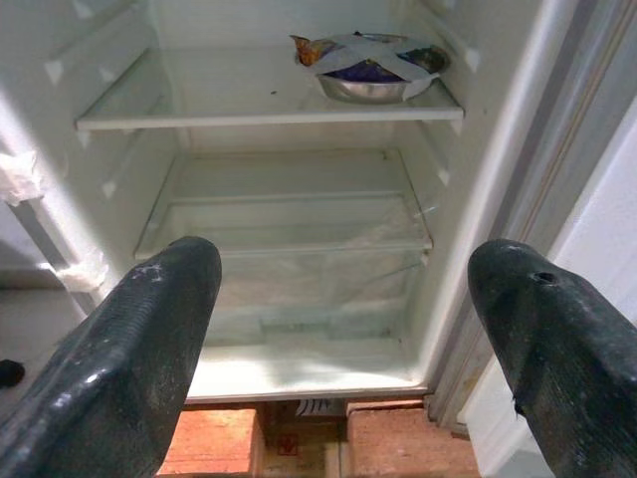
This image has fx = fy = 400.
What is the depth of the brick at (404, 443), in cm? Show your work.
Actual span ~ 18.0 cm
Edge pixels: (349, 443), (470, 443)
Span in the image = 470 - 349 = 121 px
Depth = focal length * actual span / span in the image = 400 * 18.0 / 121 = 59.5 cm
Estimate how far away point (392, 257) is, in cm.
53.4
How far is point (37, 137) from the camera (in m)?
0.33
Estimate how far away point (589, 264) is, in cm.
33.8
